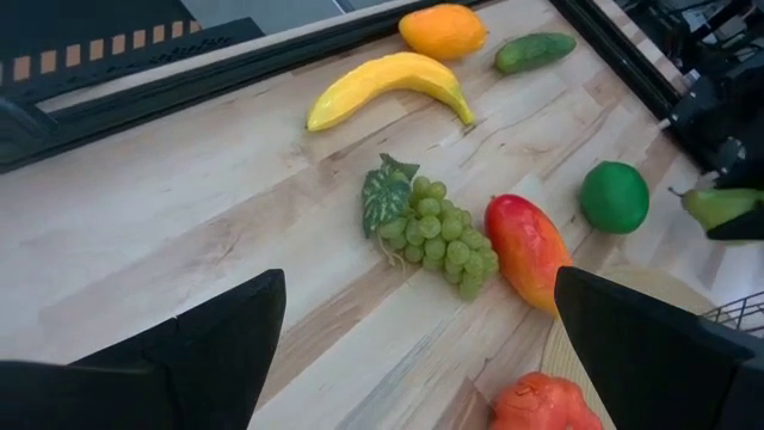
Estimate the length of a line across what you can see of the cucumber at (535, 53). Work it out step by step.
True size ≈ 4.6 cm
Opposite edges: (528, 34), (540, 67)
Size in the image = √((540 - 528)² + (67 - 34)²) = 35 px
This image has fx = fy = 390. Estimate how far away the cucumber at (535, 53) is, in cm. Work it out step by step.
Distance from the camera = focal length × true size / size in the image = 390 × 4.6 / 35 = 51.3 cm
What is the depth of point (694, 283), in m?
0.483
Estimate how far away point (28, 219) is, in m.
0.249
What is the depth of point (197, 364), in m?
0.066
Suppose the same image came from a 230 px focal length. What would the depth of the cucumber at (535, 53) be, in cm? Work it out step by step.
Distance from the camera = focal length × true size / size in the image = 230 × 4.6 / 35 = 30.2 cm
